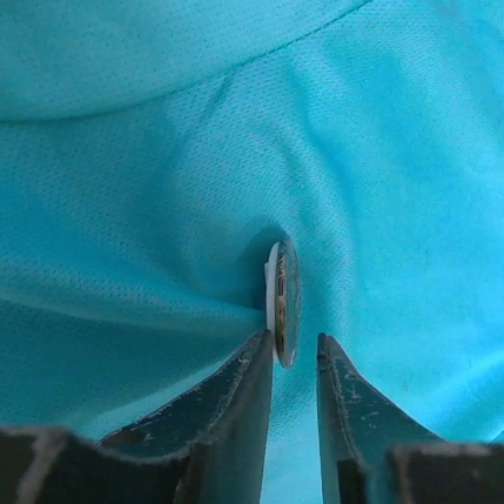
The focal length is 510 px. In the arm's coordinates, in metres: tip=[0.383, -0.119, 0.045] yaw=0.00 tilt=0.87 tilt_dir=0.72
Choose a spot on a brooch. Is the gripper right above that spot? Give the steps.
Brooch: pixel (284, 300)
Spot straight below the gripper: (245, 317)
Gap right in the picture ~ 0.009 m
Gap up in the picture ~ 0.007 m
Picture right, in the arm's axes = (cos(yaw), sin(yaw)) = (cos(0.00), sin(0.00)) = (1.000, 0.000)
Picture up, in the arm's axes = (-sin(yaw), cos(yaw)) = (0.000, 1.000)
Move = gap right * picture right + gap up * picture up = 0.009 * (1.000, 0.000) + 0.007 * (0.000, 1.000) = (0.009, 0.007) m
Target = tip + move = (0.383, -0.119) + (0.009, 0.007) = (0.392, -0.112) m
Length of the move = sqrt(0.009**2 + 0.007**2) = 0.011 m
Lined up (within 0.02 m)? 0.011 < 0.02, so yes
